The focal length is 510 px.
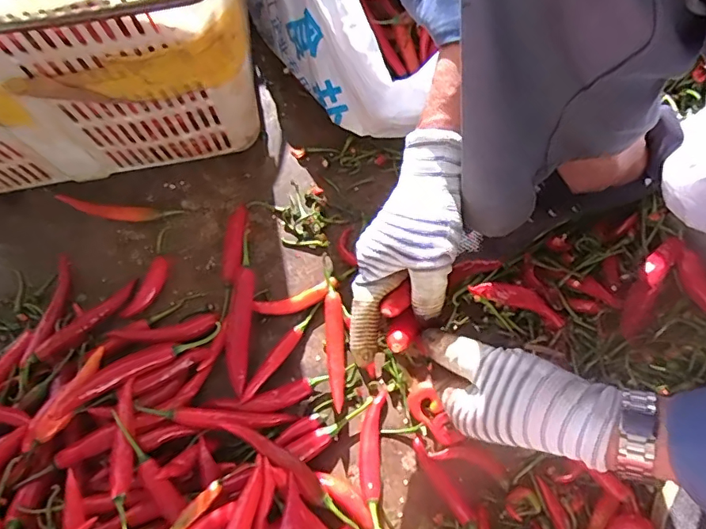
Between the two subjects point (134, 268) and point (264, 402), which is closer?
point (264, 402)

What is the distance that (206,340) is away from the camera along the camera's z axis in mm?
513

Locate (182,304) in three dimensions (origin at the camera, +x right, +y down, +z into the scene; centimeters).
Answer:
(-18.2, 4.3, 54.7)

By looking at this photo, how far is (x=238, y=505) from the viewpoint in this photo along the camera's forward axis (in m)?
0.422

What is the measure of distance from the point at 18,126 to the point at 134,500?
351mm

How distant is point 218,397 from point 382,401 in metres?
0.168

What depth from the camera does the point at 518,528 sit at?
1.519ft

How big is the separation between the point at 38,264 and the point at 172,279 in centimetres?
15.5

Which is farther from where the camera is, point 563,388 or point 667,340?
point 667,340

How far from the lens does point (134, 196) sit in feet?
1.945

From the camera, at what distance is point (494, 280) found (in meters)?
0.523

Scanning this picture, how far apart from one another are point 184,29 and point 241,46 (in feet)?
0.213

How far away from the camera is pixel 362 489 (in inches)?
18.20

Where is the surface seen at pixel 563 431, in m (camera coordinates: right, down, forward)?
(0.132, 0.104, 0.319)

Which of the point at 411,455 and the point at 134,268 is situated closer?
the point at 411,455

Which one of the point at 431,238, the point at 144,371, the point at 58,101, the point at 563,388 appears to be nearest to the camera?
the point at 563,388

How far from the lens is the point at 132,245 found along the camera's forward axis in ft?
1.886

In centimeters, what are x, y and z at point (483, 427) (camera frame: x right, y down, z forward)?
(9.0, 11.2, 35.3)

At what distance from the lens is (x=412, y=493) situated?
1.570ft

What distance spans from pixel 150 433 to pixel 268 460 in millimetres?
112

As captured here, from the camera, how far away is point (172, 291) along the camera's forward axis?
1.809 ft

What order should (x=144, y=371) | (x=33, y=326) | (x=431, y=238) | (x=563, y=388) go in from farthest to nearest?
(x=33, y=326), (x=144, y=371), (x=431, y=238), (x=563, y=388)

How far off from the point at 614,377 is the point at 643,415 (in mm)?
205
